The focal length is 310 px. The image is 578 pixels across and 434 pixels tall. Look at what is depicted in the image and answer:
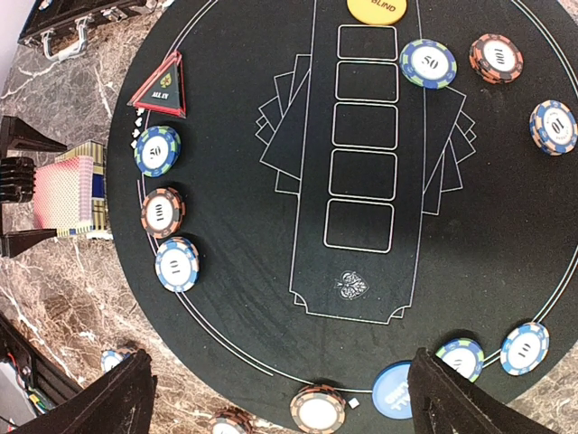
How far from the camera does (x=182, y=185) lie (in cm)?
24.5

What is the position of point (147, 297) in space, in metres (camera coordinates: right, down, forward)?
(-0.119, 0.071, 0.253)

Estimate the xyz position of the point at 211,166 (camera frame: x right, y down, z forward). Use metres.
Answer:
(-0.054, -0.040, 0.238)

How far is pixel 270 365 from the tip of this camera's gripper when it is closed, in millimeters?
142

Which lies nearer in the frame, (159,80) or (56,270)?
(159,80)

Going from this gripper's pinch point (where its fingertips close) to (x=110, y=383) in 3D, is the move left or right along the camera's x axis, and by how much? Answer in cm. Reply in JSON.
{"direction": "left", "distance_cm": 4.7}

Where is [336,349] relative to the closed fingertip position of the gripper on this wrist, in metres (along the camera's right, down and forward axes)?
(0.040, 0.044, 0.114)

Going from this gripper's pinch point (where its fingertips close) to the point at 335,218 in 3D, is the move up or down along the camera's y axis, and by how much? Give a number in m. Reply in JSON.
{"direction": "up", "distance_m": 0.051}

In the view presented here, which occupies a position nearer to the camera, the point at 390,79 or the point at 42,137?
the point at 390,79

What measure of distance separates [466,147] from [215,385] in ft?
0.890

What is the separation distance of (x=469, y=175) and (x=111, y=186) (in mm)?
306

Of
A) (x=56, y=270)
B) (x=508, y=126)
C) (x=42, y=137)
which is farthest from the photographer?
(x=56, y=270)

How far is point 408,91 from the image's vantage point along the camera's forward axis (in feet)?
0.652

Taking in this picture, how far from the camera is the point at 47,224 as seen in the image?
25.3 centimetres

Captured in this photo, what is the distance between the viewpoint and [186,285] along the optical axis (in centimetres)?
22.7

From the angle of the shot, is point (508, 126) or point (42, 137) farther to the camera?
point (42, 137)

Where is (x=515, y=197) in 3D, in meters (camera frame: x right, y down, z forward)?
(0.166, -0.014, 0.176)

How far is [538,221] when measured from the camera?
0.169m

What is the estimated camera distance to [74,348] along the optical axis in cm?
28.8

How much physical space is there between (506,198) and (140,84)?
13.02 inches

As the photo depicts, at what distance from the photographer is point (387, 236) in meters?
0.201

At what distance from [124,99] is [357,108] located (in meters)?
0.225

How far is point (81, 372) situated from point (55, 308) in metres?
0.084

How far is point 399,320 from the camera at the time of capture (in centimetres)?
19.7

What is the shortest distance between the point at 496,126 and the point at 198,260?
245 mm

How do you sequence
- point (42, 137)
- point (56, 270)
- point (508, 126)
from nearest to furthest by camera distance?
point (508, 126) < point (42, 137) < point (56, 270)

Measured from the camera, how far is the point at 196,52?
0.812ft
